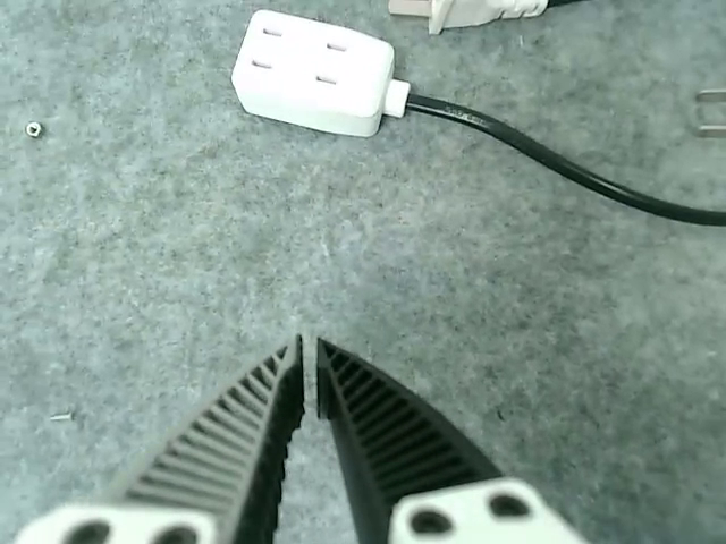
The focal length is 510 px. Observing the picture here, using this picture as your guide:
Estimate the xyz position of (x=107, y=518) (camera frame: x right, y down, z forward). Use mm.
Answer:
(-33, 34, 70)

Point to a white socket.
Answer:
(314, 88)

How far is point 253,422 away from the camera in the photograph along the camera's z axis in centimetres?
9.6

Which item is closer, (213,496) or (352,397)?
(213,496)

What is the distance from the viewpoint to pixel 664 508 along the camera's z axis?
0.18m

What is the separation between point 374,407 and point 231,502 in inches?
1.38

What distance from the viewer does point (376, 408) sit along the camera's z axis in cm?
10.3

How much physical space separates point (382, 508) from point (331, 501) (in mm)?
105

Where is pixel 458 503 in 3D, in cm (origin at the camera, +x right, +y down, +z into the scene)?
(1.5, 3.3, 7.2)

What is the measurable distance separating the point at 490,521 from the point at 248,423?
0.05m

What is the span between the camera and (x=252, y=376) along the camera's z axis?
0.11 meters

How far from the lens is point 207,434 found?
9.3 cm

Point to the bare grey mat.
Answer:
(136, 249)

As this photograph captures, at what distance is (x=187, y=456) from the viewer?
0.09 m

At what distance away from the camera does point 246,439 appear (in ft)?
0.30

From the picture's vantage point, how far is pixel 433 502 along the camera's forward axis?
0.07 meters

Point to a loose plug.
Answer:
[475,10]

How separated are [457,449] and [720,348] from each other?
13.8cm
